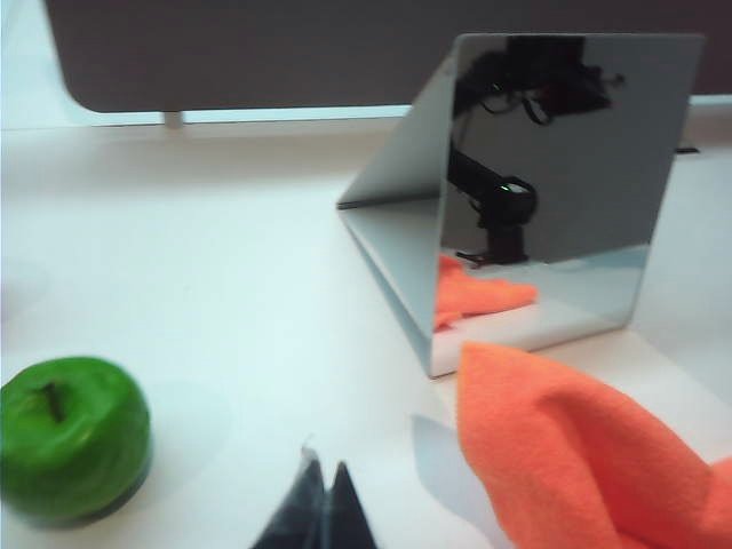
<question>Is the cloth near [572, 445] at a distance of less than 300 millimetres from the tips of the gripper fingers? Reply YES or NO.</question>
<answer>YES.</answer>
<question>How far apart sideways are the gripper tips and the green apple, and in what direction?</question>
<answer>About 139 millimetres left, I think.</answer>
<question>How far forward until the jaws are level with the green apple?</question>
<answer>That'd be 116 millimetres.</answer>
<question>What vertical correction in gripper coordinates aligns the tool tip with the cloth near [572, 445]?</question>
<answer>Shift 114 millimetres down.</answer>
